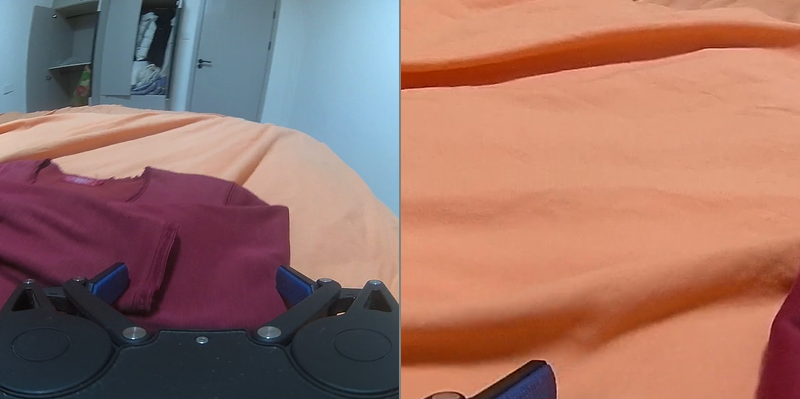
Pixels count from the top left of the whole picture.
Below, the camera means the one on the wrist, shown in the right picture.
The orange bedspread at (506, 150) has a depth from the camera of 10.0 inches.
Pixel (689, 93) has a depth from the camera of 12.4 inches.
Relative to the camera, pixel (659, 95) sits at a depth of 12.2 inches.
Seen from the camera, pixel (602, 53) lies at a depth of 14.2 inches.
Pixel (763, 35) lies at roughly 15.7 inches from the camera.
Of the two, pixel (496, 55) and pixel (485, 358), the one nearest the camera is pixel (485, 358).
